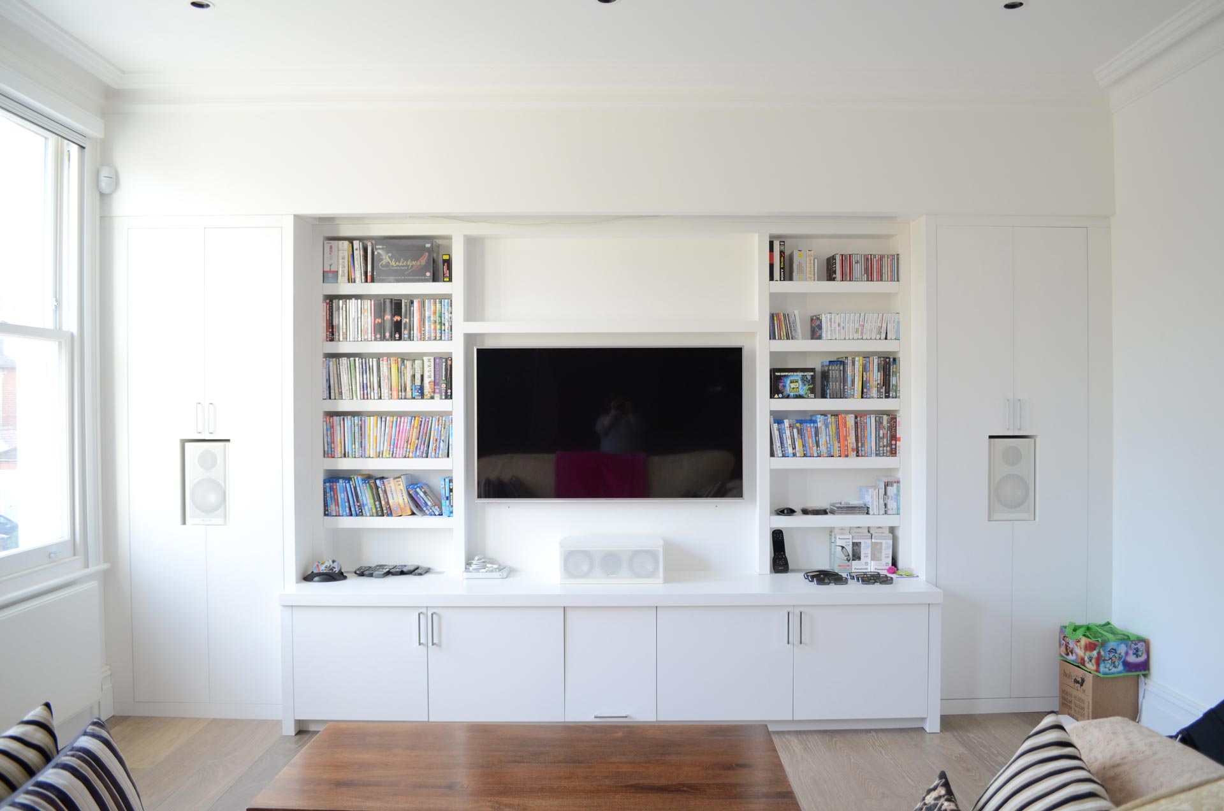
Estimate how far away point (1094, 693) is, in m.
3.139
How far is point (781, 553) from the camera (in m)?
3.535
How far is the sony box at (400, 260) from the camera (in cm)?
350.6
